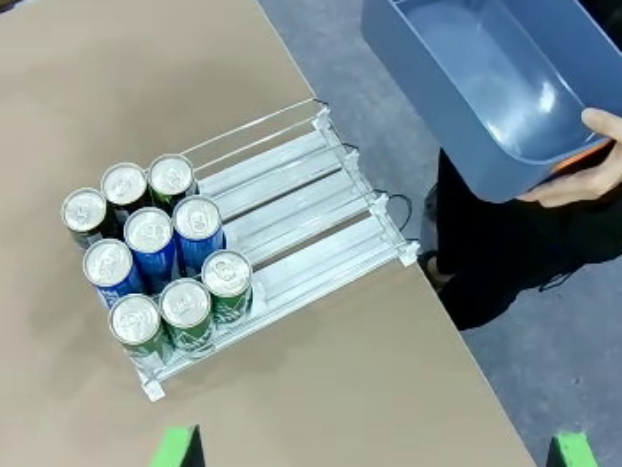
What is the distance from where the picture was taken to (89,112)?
86.7cm

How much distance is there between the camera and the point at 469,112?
21.46 inches

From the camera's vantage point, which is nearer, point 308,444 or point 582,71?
point 582,71

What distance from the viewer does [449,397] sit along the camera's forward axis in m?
0.75

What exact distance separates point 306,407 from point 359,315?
13.4cm

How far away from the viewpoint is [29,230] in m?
0.79

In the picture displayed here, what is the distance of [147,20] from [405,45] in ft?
1.70

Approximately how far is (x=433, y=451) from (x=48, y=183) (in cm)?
61.3

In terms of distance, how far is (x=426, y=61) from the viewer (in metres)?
0.57

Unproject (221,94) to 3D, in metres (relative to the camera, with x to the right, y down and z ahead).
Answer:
(-0.130, -0.200, 0.898)

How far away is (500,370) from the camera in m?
1.72

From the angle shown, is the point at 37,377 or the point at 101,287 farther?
the point at 37,377

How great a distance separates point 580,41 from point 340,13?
166.3 cm

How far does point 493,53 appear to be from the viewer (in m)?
0.67

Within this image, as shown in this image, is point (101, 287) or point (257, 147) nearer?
point (101, 287)

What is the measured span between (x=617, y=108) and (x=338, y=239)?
0.39 metres

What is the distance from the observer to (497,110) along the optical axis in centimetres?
64.0

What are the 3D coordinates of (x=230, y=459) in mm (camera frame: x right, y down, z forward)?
(-96, 259, 699)

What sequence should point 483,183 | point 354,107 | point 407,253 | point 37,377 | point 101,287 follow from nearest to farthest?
point 483,183, point 101,287, point 37,377, point 407,253, point 354,107

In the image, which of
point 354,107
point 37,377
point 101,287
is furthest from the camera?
point 354,107

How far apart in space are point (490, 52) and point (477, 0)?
72 millimetres

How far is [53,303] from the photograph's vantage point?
0.75 meters

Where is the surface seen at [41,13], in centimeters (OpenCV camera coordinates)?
(-44.3, -36.0, 93.4)
